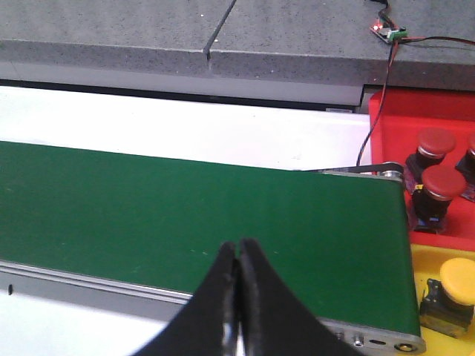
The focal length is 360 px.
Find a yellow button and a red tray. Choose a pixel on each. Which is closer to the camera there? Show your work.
Yellow button: at (454, 289), depth ≈ 27.6 cm
Red tray: at (438, 111), depth ≈ 50.7 cm
Comparison: 27.6 < 50.7
Closer: yellow button
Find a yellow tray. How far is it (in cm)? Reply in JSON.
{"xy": [430, 259], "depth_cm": 35.5}
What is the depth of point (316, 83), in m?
0.514
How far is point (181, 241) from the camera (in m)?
0.333
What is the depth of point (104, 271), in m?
0.318
